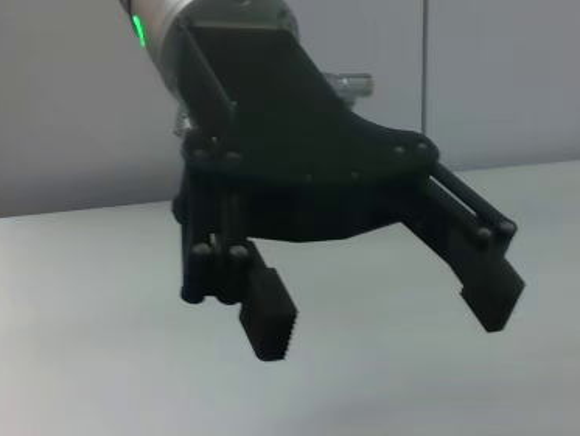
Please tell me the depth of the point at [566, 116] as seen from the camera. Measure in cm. around 88.7 centimetres
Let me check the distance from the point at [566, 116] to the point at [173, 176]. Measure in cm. around 37.2 centimetres
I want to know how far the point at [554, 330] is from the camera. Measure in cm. around 58.7 centimetres
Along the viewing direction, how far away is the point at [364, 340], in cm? around 59.2 centimetres
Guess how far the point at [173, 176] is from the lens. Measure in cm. around 85.4 centimetres
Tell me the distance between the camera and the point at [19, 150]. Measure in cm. around 82.2 centimetres
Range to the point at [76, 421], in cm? around 53.2 centimetres
